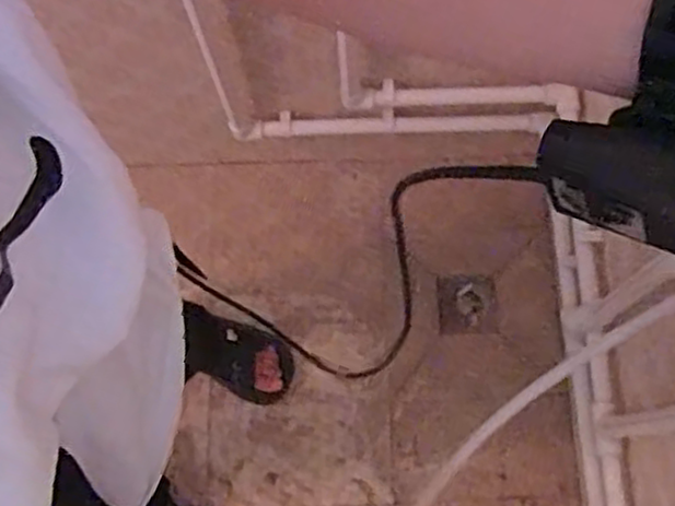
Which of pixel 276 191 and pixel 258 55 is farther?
pixel 276 191

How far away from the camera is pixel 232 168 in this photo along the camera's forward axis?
149.1 cm

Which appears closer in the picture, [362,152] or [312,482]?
[312,482]

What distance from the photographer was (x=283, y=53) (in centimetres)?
111.1

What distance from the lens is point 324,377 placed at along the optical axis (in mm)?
1402

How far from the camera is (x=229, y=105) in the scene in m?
1.180

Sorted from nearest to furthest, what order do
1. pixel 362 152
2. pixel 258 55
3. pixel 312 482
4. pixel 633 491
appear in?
pixel 633 491, pixel 258 55, pixel 312 482, pixel 362 152

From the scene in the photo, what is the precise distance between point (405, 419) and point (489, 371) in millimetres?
168

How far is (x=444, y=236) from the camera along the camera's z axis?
4.796 ft

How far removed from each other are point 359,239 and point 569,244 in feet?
1.421

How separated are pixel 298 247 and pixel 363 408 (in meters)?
0.317

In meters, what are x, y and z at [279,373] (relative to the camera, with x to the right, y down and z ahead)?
(-0.098, 0.205, 1.356)

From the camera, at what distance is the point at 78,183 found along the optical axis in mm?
266

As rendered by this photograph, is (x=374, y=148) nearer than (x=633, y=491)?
No

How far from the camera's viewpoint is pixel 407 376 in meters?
1.378

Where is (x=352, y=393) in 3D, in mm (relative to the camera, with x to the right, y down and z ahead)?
(28, 247, 1383)

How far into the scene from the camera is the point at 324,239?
57.87 inches

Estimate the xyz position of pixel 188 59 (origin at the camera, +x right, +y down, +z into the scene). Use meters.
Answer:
(-0.206, -0.268, 1.085)

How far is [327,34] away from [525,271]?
57.7 cm

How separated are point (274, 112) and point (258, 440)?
0.561m

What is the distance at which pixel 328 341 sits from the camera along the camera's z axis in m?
1.399

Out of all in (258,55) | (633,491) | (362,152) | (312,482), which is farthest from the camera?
(362,152)

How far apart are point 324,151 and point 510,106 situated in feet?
1.354
